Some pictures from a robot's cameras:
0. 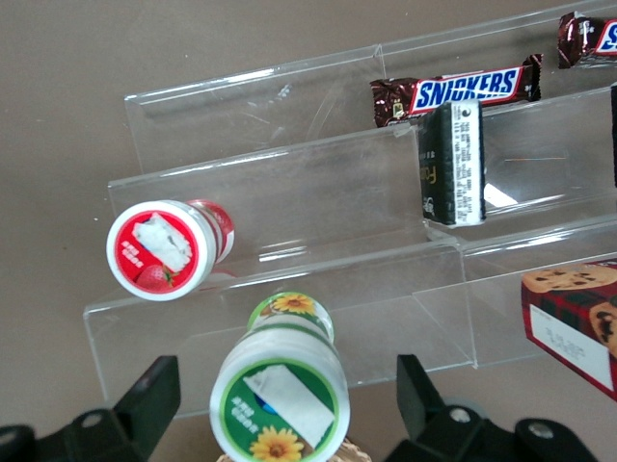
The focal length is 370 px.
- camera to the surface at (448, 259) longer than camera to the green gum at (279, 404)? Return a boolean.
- True
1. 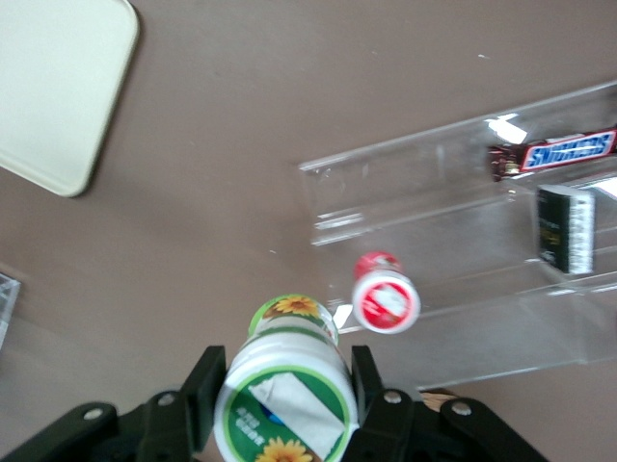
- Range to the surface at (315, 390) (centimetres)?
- 13.2 cm
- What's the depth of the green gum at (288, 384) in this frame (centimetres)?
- 13.2 cm
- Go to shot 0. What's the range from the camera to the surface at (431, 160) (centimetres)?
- 23.5 cm
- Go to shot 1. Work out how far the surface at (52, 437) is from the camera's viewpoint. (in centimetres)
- 9.0 cm
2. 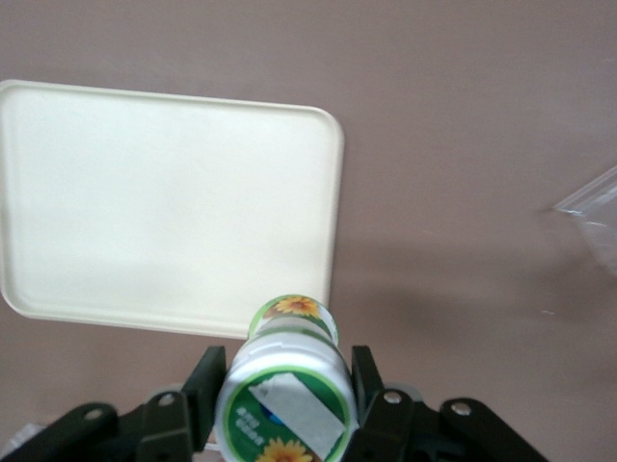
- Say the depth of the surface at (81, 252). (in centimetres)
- 43.2 cm
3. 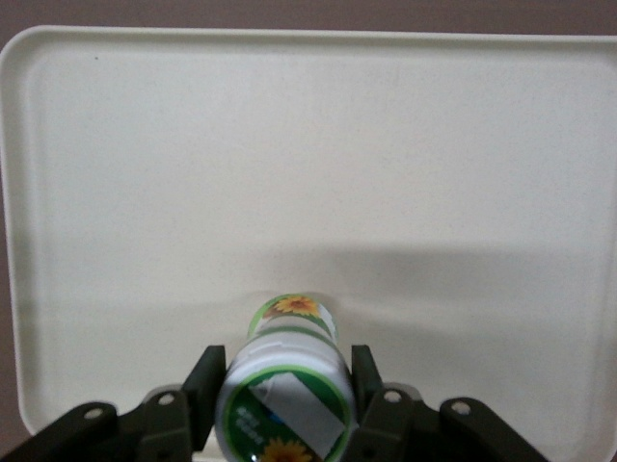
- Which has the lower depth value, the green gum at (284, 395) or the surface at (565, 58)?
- The green gum at (284, 395)
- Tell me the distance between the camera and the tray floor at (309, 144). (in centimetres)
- 22.4 cm
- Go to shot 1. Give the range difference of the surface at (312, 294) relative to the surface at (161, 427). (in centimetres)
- 41.7 cm
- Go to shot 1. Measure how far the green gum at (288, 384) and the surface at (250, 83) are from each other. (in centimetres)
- 40.5 cm
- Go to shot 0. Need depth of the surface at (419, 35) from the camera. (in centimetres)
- 34.7 cm
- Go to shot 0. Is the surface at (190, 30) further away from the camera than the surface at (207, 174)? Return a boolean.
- True
